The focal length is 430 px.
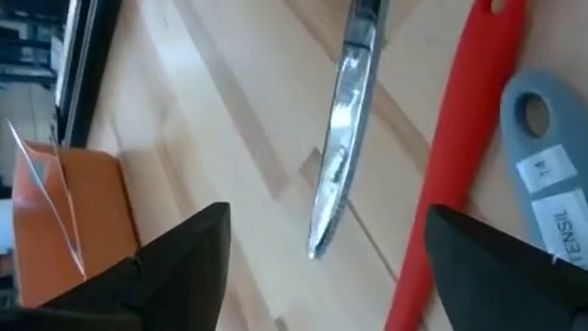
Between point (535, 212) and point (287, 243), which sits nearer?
point (535, 212)

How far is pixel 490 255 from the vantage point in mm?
78

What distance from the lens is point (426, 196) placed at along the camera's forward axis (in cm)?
14.3

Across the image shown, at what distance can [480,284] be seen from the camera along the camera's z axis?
82 millimetres

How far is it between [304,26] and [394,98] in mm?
62

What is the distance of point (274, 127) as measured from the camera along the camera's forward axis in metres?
0.22

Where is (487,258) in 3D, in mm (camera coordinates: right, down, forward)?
(35, 17, 79)

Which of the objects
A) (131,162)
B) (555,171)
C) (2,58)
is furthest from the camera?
(2,58)

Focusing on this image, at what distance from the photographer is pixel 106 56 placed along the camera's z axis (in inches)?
17.00

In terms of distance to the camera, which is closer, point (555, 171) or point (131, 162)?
point (555, 171)

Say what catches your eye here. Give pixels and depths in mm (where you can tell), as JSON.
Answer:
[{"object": "blue-grey utensil handle", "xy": [566, 202], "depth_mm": 103}, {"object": "metal blade", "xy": [347, 102]}, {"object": "red utensil", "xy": [446, 155], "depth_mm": 136}]

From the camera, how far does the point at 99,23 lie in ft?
1.32

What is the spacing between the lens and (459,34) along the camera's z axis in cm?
13.6

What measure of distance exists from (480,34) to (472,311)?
78 mm

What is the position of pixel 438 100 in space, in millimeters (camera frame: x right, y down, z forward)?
(48, -22, 143)

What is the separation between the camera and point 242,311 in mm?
252

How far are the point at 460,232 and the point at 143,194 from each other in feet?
1.07

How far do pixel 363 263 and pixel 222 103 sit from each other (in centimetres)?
13.3
